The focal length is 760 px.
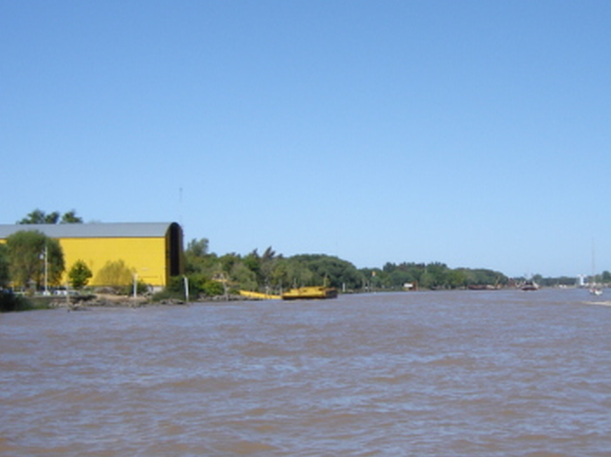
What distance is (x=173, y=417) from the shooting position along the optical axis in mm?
9836

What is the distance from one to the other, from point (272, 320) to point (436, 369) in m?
28.5

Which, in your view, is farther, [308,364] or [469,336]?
[469,336]

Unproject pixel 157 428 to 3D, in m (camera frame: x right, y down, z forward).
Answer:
(-1.72, 2.36, 9.10)

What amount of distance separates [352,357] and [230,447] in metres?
10.9

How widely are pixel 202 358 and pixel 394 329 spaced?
14.0 meters

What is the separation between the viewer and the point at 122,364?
17538 mm

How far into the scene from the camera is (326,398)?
11246mm

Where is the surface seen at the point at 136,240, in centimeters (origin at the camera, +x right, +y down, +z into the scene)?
(-1657, 140, 7904)

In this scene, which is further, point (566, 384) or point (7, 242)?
point (7, 242)

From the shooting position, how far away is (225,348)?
22269 mm

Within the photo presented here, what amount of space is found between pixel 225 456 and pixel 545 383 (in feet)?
22.8

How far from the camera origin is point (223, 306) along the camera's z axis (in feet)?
247

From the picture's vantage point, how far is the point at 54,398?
39.0ft

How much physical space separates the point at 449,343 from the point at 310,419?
1404 cm

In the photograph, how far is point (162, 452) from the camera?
302 inches

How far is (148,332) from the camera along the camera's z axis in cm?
3109

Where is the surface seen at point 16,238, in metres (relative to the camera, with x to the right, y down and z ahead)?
(-23.50, 1.08, 66.65)

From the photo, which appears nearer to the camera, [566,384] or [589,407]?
[589,407]

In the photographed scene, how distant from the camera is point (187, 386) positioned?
13159 millimetres

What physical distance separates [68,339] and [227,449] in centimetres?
1967

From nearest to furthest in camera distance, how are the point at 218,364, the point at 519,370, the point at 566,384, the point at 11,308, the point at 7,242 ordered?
the point at 566,384 → the point at 519,370 → the point at 218,364 → the point at 11,308 → the point at 7,242

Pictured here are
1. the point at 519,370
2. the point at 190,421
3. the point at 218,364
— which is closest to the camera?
the point at 190,421
